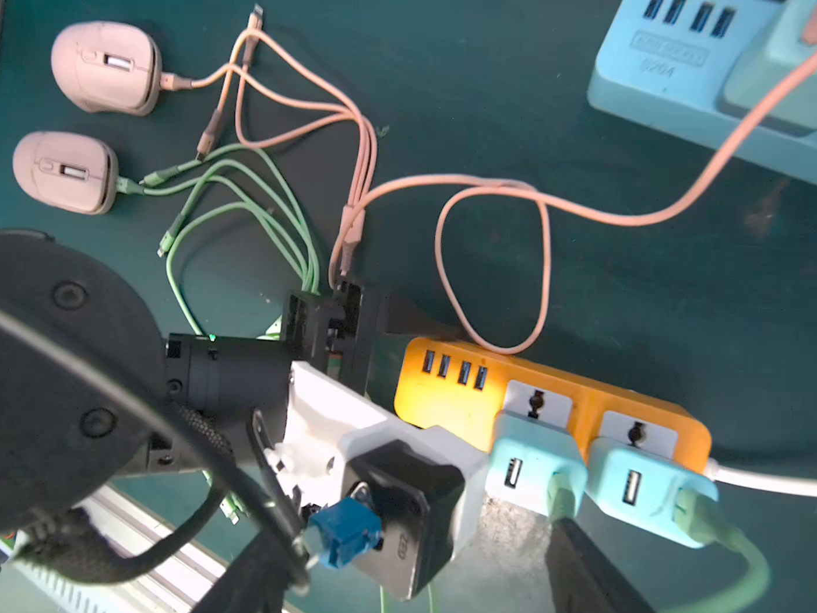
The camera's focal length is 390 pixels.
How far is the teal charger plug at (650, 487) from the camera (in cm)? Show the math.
Real size: about 2.9 cm
Opposite edges: (636, 526), (662, 458)
Size in the image = sqrt((662 - 636)^2 + (526 - 458)^2) = 73 px
Depth = focal length * real size / size in the image = 390 * 2.9 / 73 = 15.5 cm
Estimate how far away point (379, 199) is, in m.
0.271
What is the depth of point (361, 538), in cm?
11.2
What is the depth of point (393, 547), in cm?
11.5
